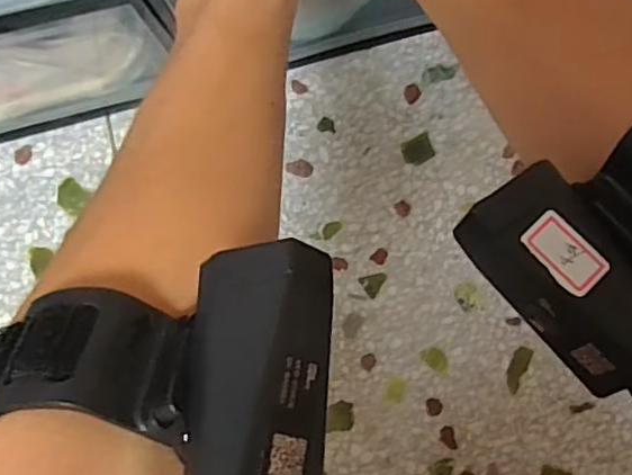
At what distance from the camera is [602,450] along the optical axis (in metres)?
0.572

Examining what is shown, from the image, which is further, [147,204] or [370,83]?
[370,83]

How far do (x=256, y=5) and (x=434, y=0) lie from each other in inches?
3.05

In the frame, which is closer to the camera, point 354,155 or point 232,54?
point 232,54

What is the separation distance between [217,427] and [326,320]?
40 millimetres

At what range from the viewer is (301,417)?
16.5 cm

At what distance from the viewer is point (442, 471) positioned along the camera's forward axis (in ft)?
1.928

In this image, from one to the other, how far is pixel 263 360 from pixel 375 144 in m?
0.510

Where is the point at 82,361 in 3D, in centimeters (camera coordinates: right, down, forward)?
(-5.9, 3.2, 17.6)

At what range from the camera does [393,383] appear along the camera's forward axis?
610 mm

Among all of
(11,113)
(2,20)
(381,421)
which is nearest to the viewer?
(2,20)

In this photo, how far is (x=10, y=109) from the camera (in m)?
0.689

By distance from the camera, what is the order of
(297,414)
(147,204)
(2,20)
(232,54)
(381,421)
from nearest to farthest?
(297,414) → (147,204) → (232,54) → (2,20) → (381,421)

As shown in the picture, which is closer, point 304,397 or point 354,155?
point 304,397

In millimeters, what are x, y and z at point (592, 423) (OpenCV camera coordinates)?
(257, 174, 570)

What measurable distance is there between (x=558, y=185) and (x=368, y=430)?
0.467 meters

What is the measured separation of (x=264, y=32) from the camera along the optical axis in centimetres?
27.8

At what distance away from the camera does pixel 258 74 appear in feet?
0.869

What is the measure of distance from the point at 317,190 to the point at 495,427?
0.284m

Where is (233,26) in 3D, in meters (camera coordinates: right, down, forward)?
(-0.031, -0.083, 0.272)

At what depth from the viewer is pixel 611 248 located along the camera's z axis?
176 mm

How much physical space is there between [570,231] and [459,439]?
45.7 centimetres

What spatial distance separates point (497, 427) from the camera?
1.905ft
